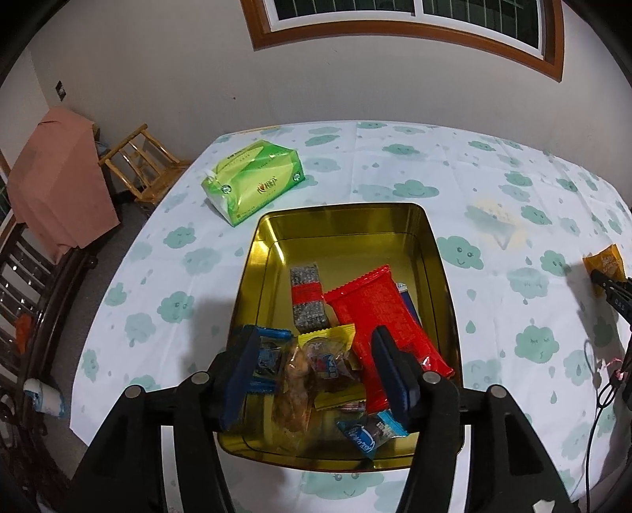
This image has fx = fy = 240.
| the desk at (x=395, y=158) to the gold tin at (x=442, y=276) dist (cm) | 27.2 |
| the blue wrapper at (x=269, y=355) depth from viewpoint (cm) | 19.5 |
| which farther the yellow-edged wrapper at (x=336, y=339) or the green tissue pack at (x=253, y=178) | green tissue pack |
| closest between the long red packet at (x=379, y=312) and pixel (x=479, y=178) | long red packet at (x=379, y=312) |
| the long red packet at (x=379, y=312) distance from the yellow-edged wrapper at (x=336, y=339) (cm) | 3.9 |
| which nearer the gold tin at (x=442, y=276) or pixel (x=454, y=149) | gold tin at (x=442, y=276) |
| farther target (the desk at (x=395, y=158), pixel (x=211, y=119)) | pixel (x=211, y=119) |
| measured depth of pixel (x=315, y=124) (cm) | 49.8 |
